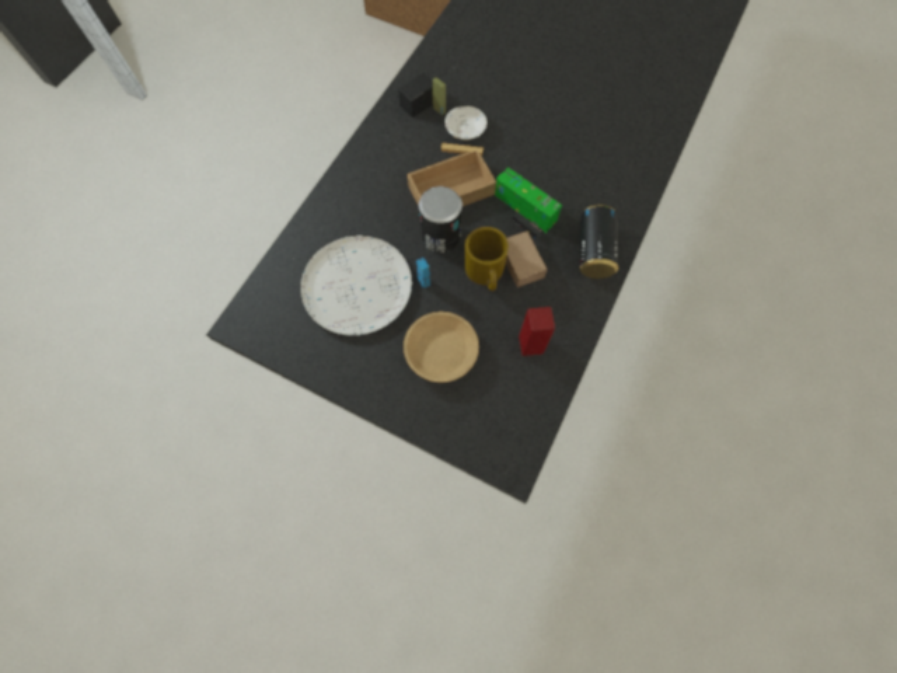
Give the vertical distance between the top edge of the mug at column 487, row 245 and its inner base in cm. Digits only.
8.0
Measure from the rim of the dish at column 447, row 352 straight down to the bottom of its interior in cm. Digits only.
2.2
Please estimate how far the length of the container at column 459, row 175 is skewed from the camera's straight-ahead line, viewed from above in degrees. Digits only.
66
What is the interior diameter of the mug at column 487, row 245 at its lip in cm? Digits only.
6.5
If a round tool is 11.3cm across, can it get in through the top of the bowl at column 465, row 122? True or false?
false
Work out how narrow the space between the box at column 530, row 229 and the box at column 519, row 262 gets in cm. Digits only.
1.6
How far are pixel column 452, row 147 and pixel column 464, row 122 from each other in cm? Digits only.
7.5
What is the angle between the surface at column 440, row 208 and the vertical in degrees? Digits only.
90
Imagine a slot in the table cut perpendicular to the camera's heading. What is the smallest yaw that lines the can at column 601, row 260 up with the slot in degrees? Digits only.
84
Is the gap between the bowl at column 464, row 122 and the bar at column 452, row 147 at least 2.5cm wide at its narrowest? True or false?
false
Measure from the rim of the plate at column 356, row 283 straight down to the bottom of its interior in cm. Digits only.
1.2
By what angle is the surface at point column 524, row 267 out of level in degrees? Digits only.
1
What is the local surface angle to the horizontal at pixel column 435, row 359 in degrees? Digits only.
0
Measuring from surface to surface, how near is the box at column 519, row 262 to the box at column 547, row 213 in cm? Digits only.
4.1
